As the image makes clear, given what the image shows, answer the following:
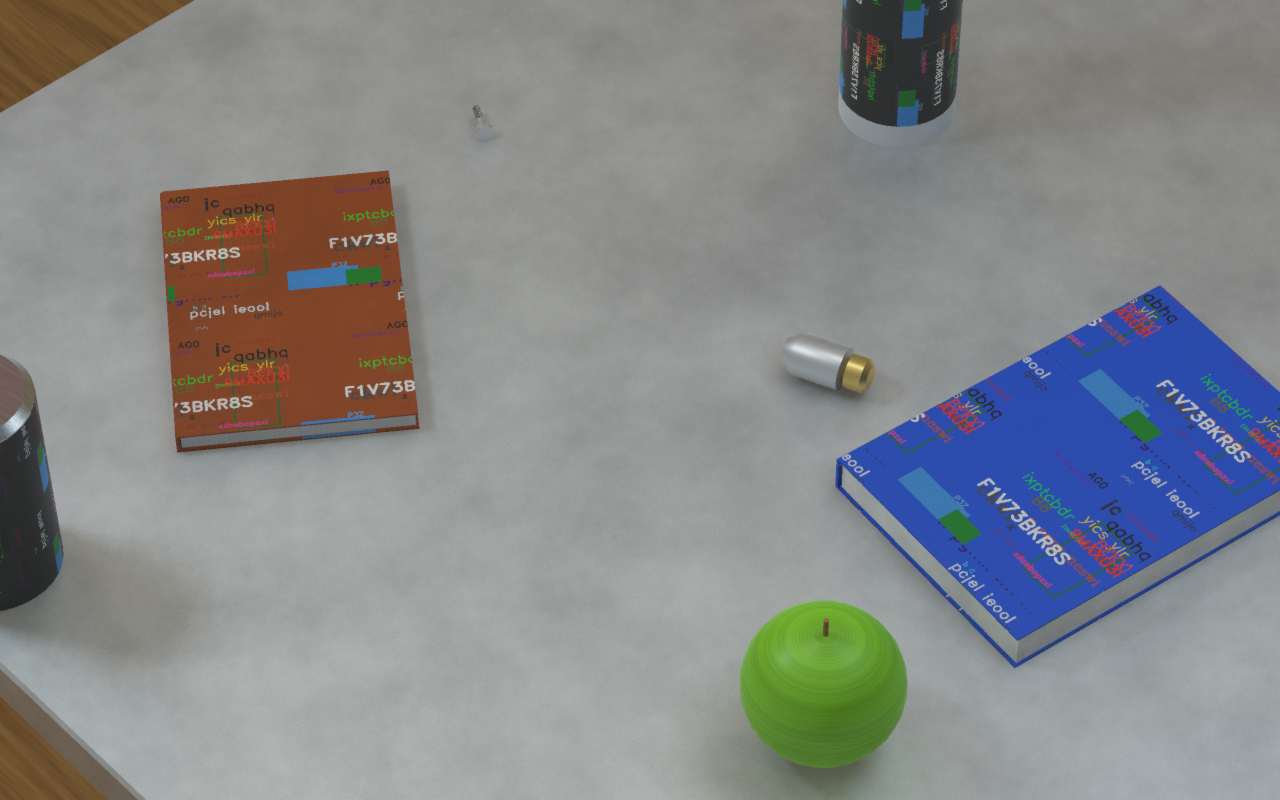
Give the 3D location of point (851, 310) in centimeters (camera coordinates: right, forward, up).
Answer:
(10.8, 198.7, 4.6)

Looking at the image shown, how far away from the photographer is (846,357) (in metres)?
1.940

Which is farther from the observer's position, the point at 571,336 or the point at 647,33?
the point at 647,33

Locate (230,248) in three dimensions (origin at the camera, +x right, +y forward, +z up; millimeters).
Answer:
(-211, 2005, 78)

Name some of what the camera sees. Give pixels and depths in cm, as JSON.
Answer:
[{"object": "bolt", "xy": [483, 126], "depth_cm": 206.9}]

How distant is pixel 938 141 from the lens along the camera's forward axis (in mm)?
2073

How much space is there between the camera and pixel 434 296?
1.996m

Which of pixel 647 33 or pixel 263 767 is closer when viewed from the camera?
pixel 263 767

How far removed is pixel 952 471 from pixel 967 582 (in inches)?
2.78

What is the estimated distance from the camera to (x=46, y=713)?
181.6cm

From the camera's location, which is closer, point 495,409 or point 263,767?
point 263,767

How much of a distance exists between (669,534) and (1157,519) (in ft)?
0.771

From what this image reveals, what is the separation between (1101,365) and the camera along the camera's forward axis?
1931 millimetres

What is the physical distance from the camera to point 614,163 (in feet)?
6.767

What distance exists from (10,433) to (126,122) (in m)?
0.355

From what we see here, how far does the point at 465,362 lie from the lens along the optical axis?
1964mm

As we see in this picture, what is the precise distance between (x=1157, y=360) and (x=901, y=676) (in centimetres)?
26.5

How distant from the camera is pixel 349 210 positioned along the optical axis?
6.639 ft
